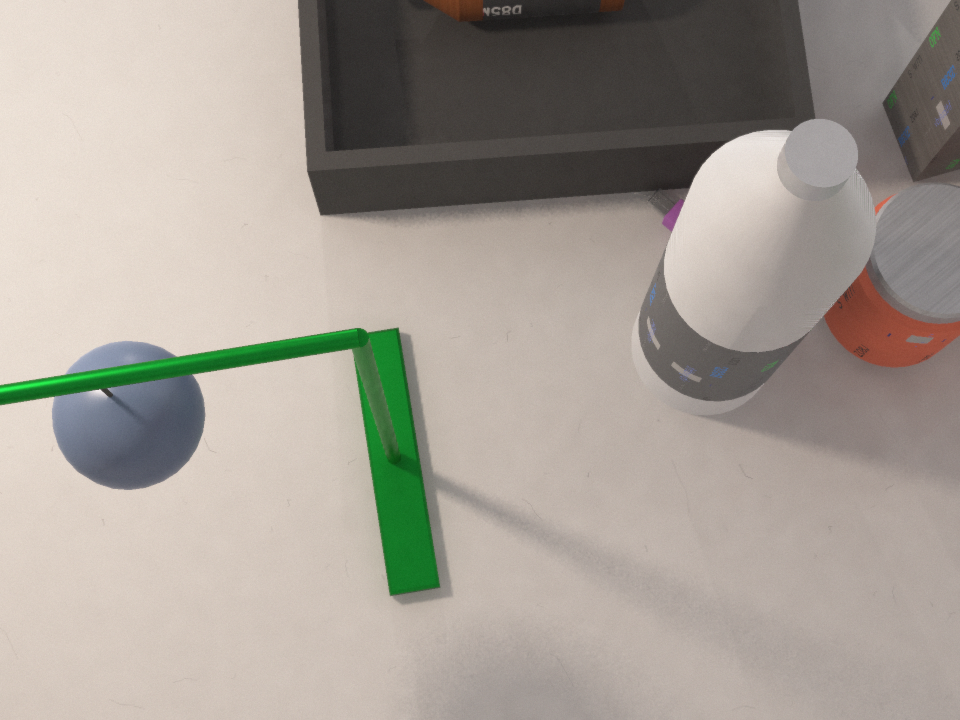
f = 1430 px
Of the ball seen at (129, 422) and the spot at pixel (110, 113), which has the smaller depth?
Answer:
the ball seen at (129, 422)
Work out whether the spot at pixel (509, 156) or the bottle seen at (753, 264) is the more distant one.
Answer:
the spot at pixel (509, 156)
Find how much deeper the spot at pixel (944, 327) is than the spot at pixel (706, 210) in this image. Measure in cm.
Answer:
15 centimetres
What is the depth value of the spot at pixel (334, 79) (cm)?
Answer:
92 centimetres
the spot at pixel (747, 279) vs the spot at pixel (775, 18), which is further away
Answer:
the spot at pixel (775, 18)
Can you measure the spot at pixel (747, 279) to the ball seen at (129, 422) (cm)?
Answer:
28 centimetres
